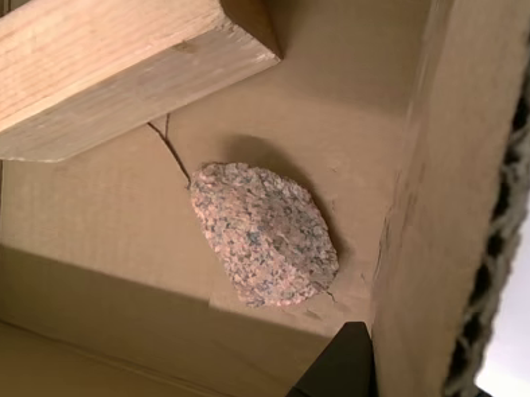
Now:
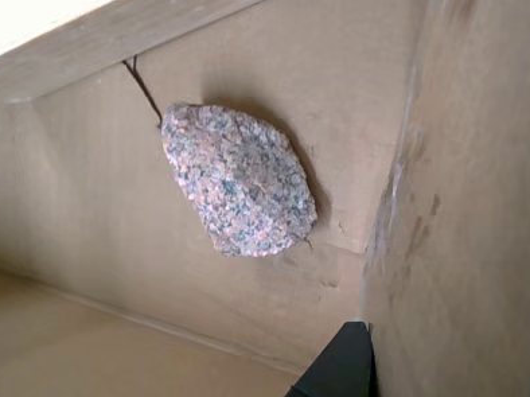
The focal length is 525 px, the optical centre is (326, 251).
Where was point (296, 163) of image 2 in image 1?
[318, 216]
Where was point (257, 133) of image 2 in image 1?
[280, 188]
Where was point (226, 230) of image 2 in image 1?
[250, 281]
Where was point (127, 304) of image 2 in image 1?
[152, 364]
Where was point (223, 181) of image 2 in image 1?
[248, 232]
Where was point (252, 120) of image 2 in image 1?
[275, 176]
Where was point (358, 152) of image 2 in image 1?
[378, 202]
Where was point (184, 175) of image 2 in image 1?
[211, 228]
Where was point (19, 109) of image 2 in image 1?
[58, 176]
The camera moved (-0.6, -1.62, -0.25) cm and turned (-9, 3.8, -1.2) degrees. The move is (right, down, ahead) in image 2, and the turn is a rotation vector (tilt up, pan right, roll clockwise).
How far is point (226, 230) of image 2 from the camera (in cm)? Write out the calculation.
In image 1: (250, 281)
Lens distortion: small
Without the rotation = (250, 281) rotated by (9, -3.8, 1.2) degrees = (214, 196)
Disparity in y = 196 - 230 = -34 px
Pixels from centre = 196 - 251 = -55 px
Depth = (focal length * move down - pixels from centre * move ahead) / disparity = (525 * (-1.62) - (-55) * (-0.25)) / (-34) = (-850.5 - 13.75) / (-34) = -864.25 / (-34) = 25.4 cm
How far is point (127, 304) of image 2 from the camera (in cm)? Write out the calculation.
In image 1: (152, 364)
Lens distortion: small
Without the rotation = (152, 364) rotated by (9, -3.8, 1.2) degrees = (115, 278)
Disparity in y = 278 - 304 = -26 px
Pixels from centre = 278 - 251 = 27 px
Depth = (focal length * move down - pixels from centre * move ahead) / disparity = (525 * (-1.62) - 27 * (-0.25)) / (-26) = (-850.5 - (-6.75)) / (-26) = -843.75 / (-26) = 32.5 cm
